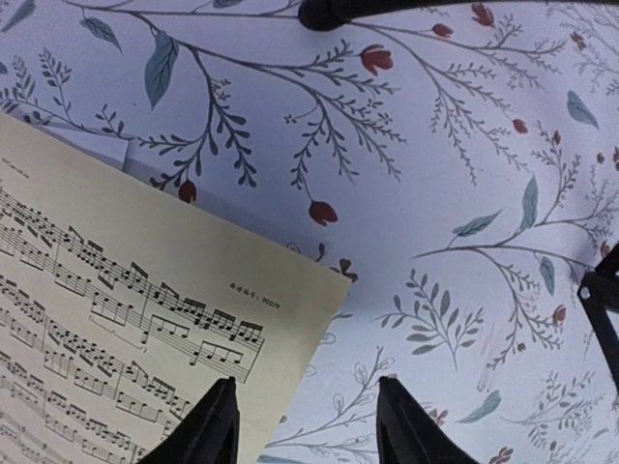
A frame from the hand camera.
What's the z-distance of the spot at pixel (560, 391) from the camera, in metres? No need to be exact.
About 0.14 metres.
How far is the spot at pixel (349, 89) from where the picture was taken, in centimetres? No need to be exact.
About 13 centimetres.
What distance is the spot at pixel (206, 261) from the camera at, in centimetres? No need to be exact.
About 13 centimetres.
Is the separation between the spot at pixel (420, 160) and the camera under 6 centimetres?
No.
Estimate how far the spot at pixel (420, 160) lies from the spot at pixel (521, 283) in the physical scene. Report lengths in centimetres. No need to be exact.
About 8 centimetres.
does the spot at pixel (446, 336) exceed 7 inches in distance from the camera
No.
